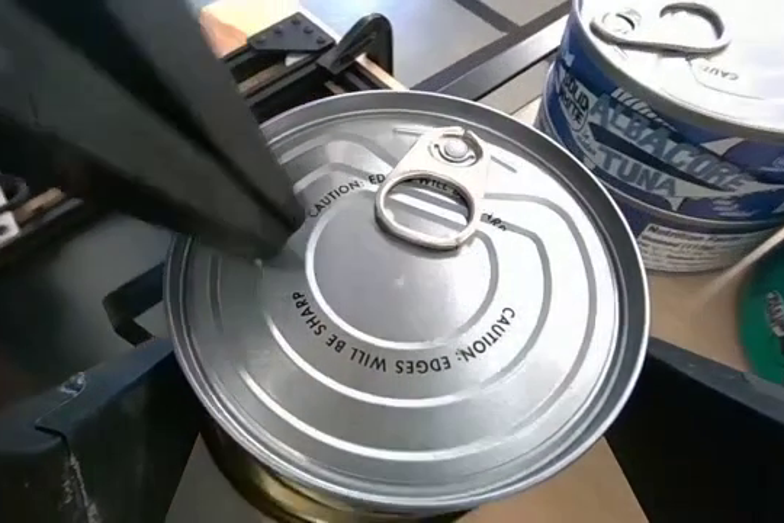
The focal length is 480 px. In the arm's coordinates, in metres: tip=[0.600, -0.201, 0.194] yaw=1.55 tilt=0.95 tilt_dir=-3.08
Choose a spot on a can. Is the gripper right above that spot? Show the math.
Can: pixel (413, 368)
Where the gripper would land: (407, 340)
Gap right in the image ≈ 0.001 m
Gap up in the image ≈ -0.017 m
Image right, in the arm's axes = (cos(yaw), sin(yaw)) = (cos(1.55), sin(1.55)) = (0.021, 1.000)
Image up, in the arm's axes = (-sin(yaw), cos(yaw)) = (-1.000, 0.021)
Move = gap right × image right + gap up × image up = 0.001 × (0.021, 1.000) + (-0.017) × (-1.000, 0.021) = (0.017, 0.001) m
Target = tip + move = (0.600, -0.201) + (0.017, 0.001) = (0.617, -0.200) m
Length of the move = √(0.017² + 0.001²) = 0.017 m
Lined up (within 0.02 m)? 0.017 < 0.02, so yes
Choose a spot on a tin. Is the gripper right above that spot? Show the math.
Tin: pixel (687, 100)
Where the gripper would land: (407, 340)
Gap right in the image ≈ 0.067 m
Gap up in the image ≈ 0.043 m
Image right, in the arm's axes = (cos(yaw), sin(yaw)) = (cos(1.55), sin(1.55)) = (0.021, 1.000)
Image up, in the arm's axes = (-sin(yaw), cos(yaw)) = (-1.000, 0.021)
Move = gap right × image right + gap up × image up = 0.067 × (0.021, 1.000) + 0.043 × (-1.000, 0.021) = (-0.042, 0.068) m
Target = tip + move = (0.600, -0.201) + (-0.042, 0.068) = (0.558, -0.133) m
Length of the move = √((-0.042)² + 0.068²) = 0.080 m
Lined up (within 0.02 m)? 0.080 ≥ 0.02, so no
